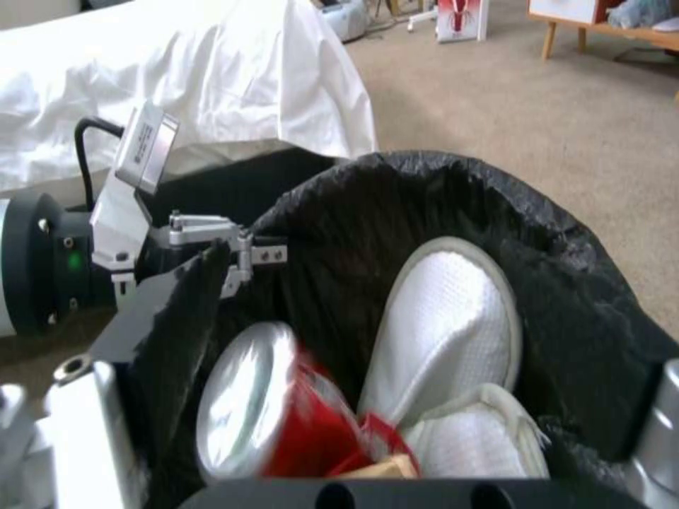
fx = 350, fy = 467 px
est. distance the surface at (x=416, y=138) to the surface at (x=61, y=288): 1.35m
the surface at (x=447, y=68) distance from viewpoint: 1.99m
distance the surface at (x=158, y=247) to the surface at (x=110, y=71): 0.47m
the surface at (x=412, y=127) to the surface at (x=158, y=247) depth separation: 1.26m
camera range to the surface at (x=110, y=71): 0.57m
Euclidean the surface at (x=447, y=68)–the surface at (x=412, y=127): 0.70m
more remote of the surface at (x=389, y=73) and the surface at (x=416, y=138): the surface at (x=389, y=73)
